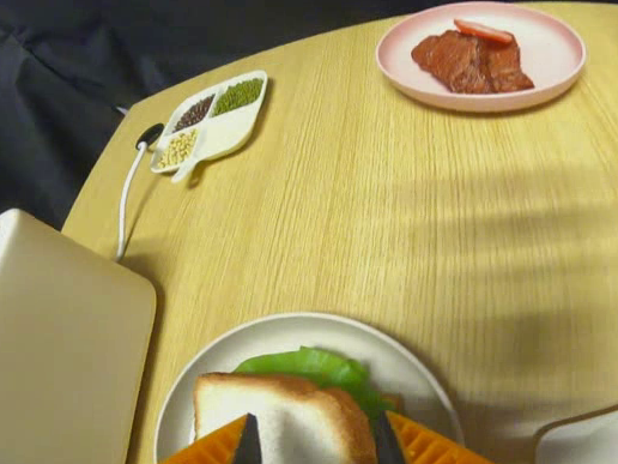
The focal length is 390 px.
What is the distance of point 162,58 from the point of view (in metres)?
0.779

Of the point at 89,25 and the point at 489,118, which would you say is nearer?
the point at 489,118

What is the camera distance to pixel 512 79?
267 mm

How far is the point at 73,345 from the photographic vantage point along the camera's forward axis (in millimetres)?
225

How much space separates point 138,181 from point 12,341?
0.334 m

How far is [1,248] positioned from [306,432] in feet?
0.722

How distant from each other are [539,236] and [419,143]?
130 mm

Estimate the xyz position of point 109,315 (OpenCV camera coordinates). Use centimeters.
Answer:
(-14.9, 6.9, 26.0)

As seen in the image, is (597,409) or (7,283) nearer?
(597,409)

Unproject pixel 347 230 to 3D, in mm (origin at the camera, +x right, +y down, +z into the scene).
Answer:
(28, -1, 279)

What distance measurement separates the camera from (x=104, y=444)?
224 mm

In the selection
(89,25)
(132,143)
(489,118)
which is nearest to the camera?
(489,118)

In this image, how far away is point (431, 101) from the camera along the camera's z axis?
301mm

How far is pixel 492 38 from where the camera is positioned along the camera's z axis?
0.960 ft

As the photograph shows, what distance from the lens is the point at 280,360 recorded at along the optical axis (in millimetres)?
212

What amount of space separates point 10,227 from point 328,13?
572 millimetres

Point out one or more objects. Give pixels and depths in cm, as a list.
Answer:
- cream toaster (40,355): 20.0 cm
- round white plate (422,380): 17.1 cm
- pink plate (555,48): 28.4 cm
- toasted bread slice (310,463): 13.7 cm

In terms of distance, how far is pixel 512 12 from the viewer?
1.062ft
